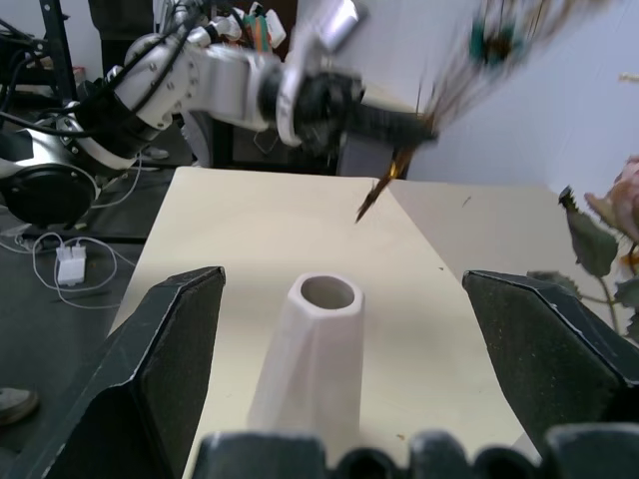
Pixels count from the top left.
<question>the depth at the shorter vase near (309, 360)?
[A] 91 mm
[B] 142 mm
[C] 221 mm</question>
<answer>C</answer>
<question>What depth would a depth sensor at the camera report for point (300, 346)?
[A] 220 mm
[B] 134 mm</question>
<answer>A</answer>
<question>depth from camera for point (297, 130)
[A] 915 mm
[B] 536 mm
[C] 1564 mm
[D] 314 mm</question>
<answer>D</answer>
